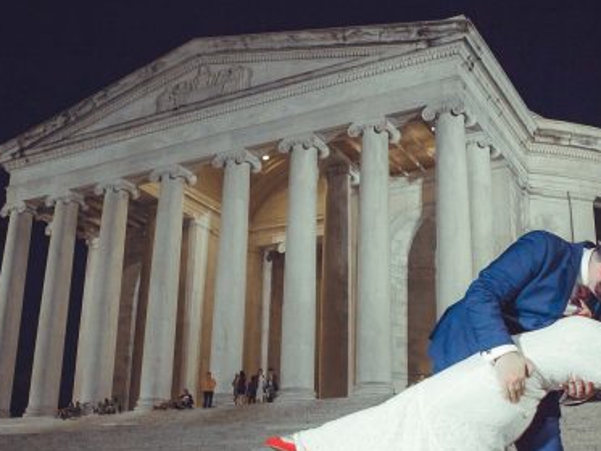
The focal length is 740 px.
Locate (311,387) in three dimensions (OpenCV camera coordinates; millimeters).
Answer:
(361, 4996, 22526)

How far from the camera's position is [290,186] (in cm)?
2535

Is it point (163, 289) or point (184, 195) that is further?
point (184, 195)

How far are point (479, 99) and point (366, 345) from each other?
31.1ft

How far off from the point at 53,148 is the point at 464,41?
1797cm

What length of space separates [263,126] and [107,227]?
771cm

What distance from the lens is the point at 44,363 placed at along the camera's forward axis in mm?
28581

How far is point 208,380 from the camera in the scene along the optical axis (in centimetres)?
2496

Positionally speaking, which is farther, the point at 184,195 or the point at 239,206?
the point at 184,195

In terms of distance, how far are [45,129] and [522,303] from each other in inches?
1211

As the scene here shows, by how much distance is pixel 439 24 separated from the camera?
23.6 m

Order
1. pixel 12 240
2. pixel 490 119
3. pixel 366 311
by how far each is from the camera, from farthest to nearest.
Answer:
pixel 12 240, pixel 490 119, pixel 366 311

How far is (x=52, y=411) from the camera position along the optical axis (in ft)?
91.8

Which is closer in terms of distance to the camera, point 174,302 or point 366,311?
point 366,311

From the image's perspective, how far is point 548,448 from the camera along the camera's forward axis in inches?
167

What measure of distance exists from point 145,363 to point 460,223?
12.6m

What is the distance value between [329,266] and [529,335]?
22759 mm

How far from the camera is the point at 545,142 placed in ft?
97.1

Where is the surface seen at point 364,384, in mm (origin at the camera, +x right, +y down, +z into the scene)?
(1818, 4453, 20423)

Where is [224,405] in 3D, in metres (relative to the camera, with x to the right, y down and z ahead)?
(-2.35, 5.63, 22.98)

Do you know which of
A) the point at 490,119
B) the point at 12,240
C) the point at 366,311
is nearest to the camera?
the point at 366,311

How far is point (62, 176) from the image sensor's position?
3162cm

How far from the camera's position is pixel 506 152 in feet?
88.0
